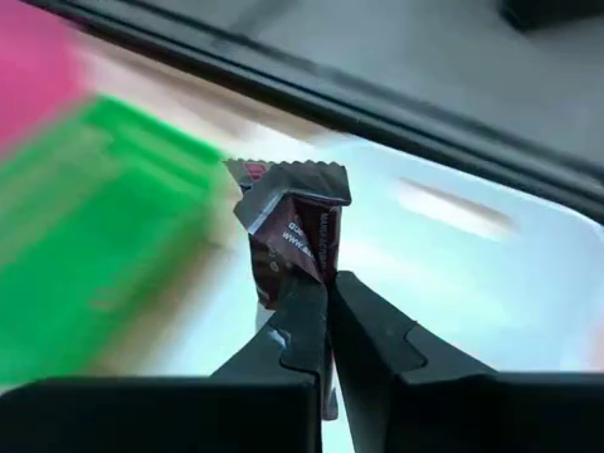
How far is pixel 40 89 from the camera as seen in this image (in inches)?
11.39

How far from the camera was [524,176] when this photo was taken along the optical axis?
27.0cm

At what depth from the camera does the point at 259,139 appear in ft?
1.026

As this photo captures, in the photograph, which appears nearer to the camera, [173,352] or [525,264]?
[525,264]

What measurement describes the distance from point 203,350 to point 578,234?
18.8 centimetres

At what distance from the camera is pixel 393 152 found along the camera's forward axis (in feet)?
0.635

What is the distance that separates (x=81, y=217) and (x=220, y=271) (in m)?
0.105

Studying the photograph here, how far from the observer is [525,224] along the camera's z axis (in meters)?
0.187

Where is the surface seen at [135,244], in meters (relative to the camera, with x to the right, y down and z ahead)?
(-0.106, 0.011, 0.258)

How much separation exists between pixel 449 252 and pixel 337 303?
14.9 centimetres

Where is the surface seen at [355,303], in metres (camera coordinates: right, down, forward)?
(0.011, 0.016, 0.085)

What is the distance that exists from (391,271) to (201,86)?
23.0 centimetres

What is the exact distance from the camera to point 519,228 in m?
0.189

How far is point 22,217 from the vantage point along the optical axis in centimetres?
24.6

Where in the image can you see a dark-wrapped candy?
(292, 227)

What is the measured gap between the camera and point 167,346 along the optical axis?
223 mm

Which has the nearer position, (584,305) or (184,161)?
(584,305)

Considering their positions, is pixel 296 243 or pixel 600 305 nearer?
pixel 296 243
